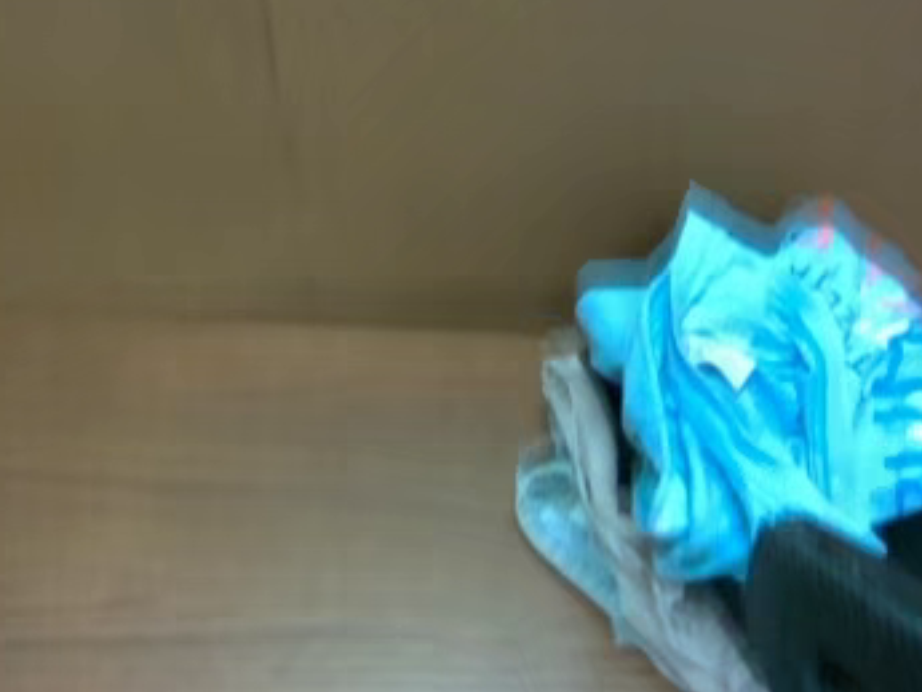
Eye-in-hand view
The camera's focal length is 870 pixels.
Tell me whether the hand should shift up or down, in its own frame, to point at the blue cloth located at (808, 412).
You'd move down.
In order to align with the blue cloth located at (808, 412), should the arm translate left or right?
That's right.
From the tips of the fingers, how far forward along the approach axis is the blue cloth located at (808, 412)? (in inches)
12.0 in forward.
